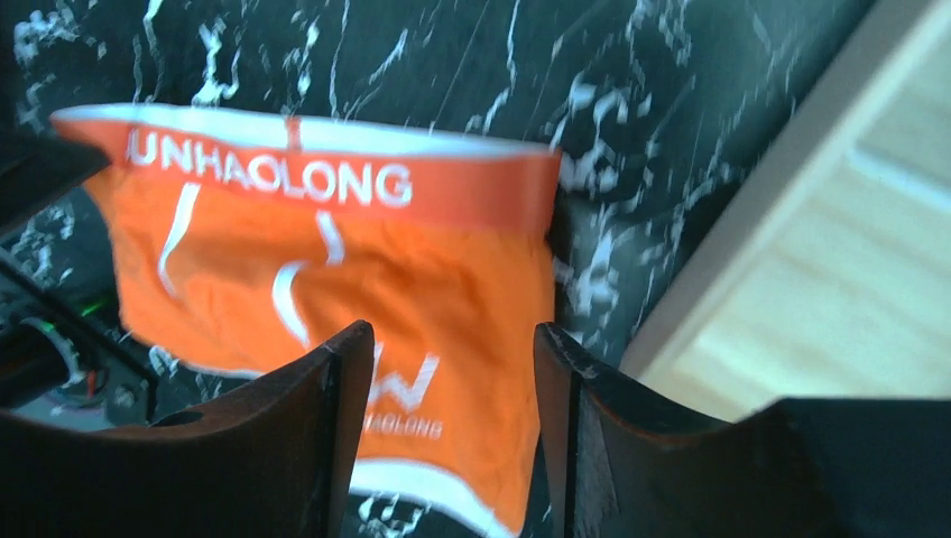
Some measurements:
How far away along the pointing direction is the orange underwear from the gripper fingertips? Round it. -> roughly 10 cm
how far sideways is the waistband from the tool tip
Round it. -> 5 cm left
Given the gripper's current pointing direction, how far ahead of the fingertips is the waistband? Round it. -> roughly 10 cm
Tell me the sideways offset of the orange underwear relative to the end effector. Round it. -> 8 cm left
